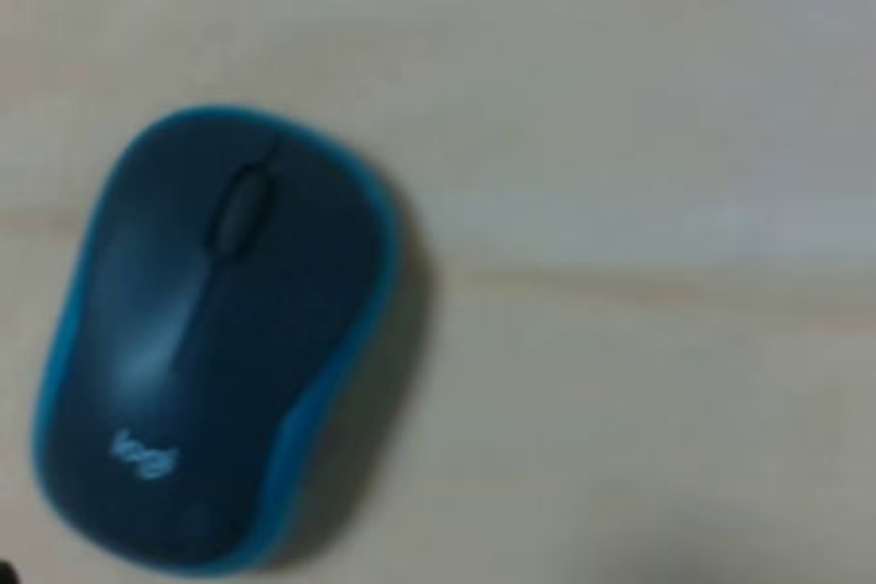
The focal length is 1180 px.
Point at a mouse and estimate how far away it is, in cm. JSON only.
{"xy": [231, 290], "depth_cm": 22.2}
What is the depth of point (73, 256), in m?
0.258
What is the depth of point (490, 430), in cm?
25.4
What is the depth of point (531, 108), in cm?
24.5
